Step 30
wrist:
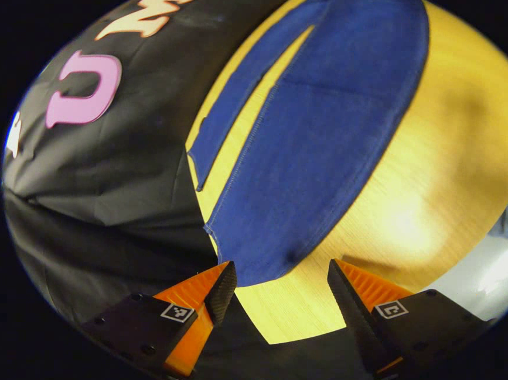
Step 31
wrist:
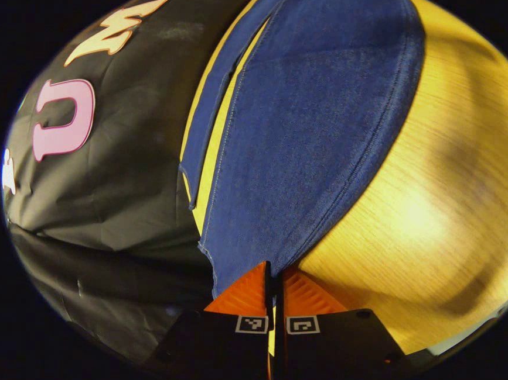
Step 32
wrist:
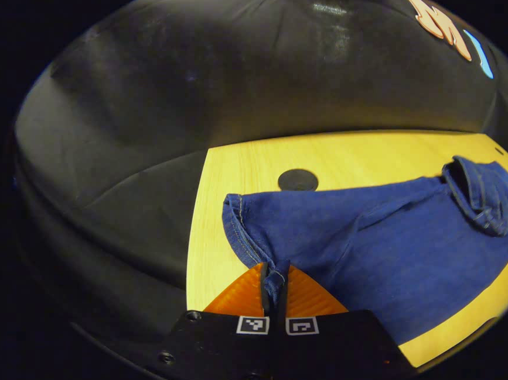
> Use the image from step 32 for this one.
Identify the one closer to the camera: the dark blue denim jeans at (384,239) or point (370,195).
The dark blue denim jeans at (384,239)
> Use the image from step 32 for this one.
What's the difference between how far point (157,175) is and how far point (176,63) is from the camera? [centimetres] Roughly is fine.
~17cm
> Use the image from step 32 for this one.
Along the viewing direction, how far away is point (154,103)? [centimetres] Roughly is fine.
~24cm
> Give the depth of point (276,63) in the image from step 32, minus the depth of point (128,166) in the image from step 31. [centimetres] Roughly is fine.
-26cm
